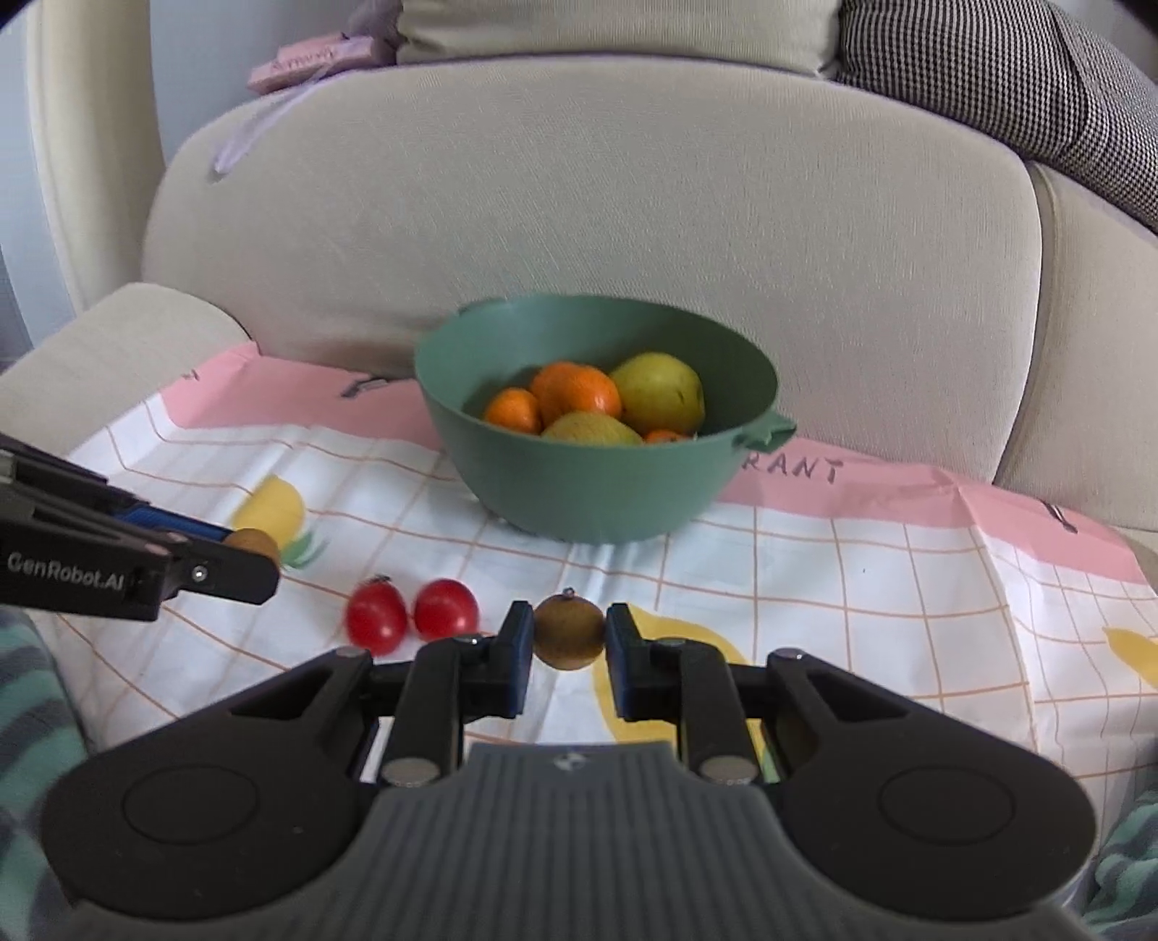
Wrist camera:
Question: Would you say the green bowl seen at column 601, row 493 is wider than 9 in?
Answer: no

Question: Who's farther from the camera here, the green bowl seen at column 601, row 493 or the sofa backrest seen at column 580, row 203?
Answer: My answer is the sofa backrest.

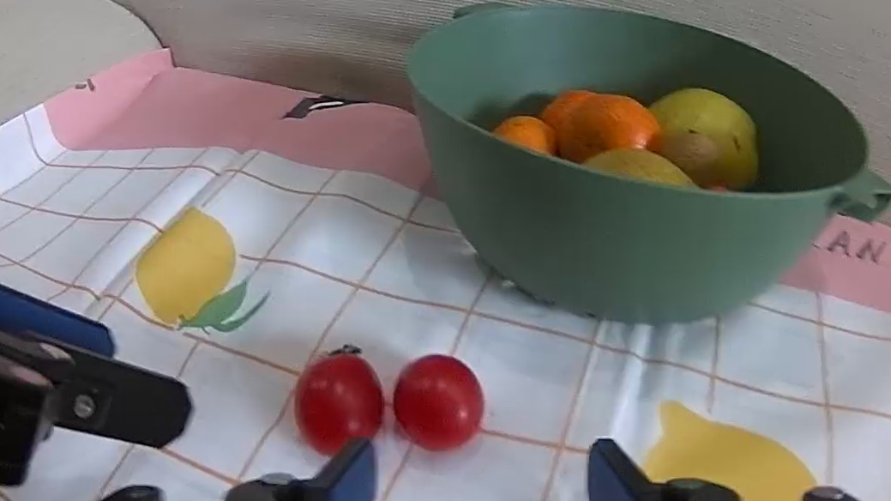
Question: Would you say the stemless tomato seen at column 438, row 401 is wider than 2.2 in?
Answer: no

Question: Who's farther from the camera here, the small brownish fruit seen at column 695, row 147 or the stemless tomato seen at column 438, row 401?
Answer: My answer is the small brownish fruit.

